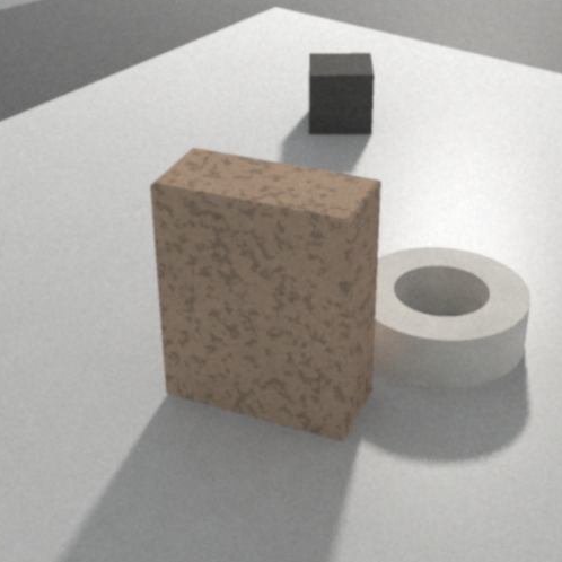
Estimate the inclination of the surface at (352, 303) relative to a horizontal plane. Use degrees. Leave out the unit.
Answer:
90
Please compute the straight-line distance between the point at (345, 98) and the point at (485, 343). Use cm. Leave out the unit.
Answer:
19.8
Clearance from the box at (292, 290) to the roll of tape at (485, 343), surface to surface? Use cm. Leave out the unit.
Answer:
1.1
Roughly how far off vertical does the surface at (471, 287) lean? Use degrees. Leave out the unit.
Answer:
0
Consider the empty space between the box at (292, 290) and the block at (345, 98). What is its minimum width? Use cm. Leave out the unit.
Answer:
18.0
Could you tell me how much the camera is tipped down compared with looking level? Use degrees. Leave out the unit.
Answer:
32
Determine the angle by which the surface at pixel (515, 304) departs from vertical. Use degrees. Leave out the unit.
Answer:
90
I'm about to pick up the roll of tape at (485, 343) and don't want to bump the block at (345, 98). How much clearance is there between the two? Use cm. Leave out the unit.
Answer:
13.9
